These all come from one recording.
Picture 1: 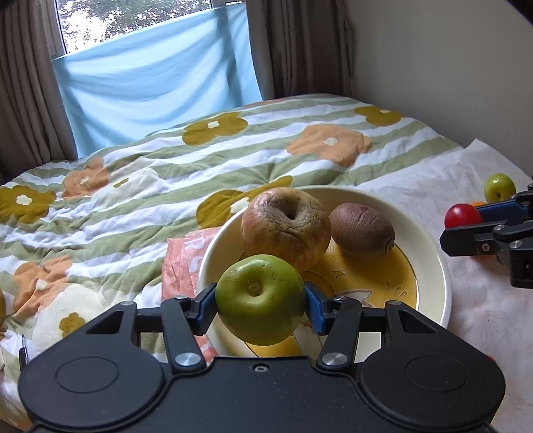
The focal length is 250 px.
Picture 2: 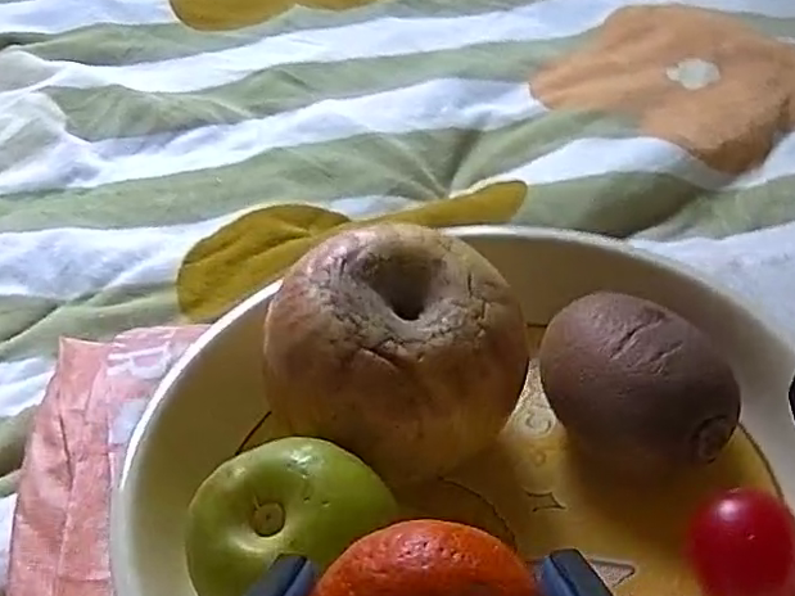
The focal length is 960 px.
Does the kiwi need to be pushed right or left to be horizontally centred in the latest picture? left
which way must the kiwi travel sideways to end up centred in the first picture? left
